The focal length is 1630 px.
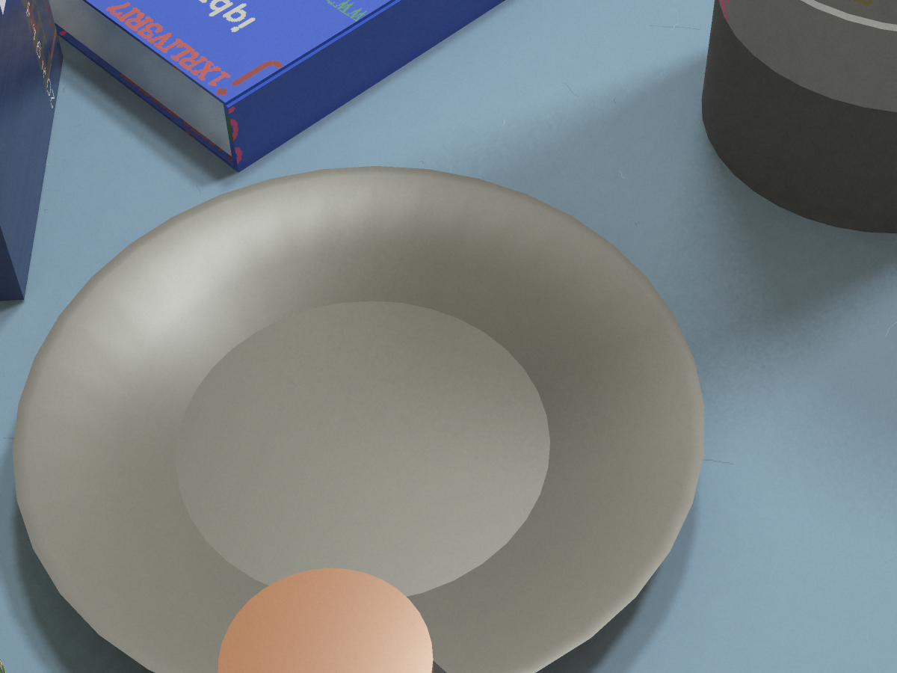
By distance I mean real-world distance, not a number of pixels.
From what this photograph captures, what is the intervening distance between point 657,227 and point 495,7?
0.097m

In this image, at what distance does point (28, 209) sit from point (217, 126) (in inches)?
2.10

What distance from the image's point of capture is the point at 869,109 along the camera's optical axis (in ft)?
1.248

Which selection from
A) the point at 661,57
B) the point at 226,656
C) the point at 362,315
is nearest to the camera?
the point at 226,656

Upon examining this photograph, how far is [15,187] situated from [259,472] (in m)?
0.098

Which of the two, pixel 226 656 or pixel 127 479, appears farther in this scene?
pixel 127 479

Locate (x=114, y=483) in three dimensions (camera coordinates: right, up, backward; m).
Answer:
(-0.072, -0.032, -0.350)

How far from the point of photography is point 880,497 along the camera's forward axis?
1.173ft

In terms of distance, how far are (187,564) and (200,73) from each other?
5.45 inches

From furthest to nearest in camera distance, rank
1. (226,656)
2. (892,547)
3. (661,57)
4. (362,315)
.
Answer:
1. (661,57)
2. (362,315)
3. (892,547)
4. (226,656)

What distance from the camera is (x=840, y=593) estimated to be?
34.2 centimetres

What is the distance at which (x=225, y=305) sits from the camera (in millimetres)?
386

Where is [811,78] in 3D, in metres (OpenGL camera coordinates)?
(0.085, 0.060, -0.382)

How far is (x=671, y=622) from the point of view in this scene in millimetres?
338

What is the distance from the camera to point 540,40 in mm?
460

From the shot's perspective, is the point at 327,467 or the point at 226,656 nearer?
the point at 226,656

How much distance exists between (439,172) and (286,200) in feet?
0.125

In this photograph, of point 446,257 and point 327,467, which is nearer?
point 327,467

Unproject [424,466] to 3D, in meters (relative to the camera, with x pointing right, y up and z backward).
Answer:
(-0.005, -0.029, -0.360)

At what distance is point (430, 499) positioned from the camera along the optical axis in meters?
0.354

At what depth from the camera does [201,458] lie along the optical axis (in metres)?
0.363

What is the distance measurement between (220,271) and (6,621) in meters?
0.097

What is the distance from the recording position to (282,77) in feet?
1.375
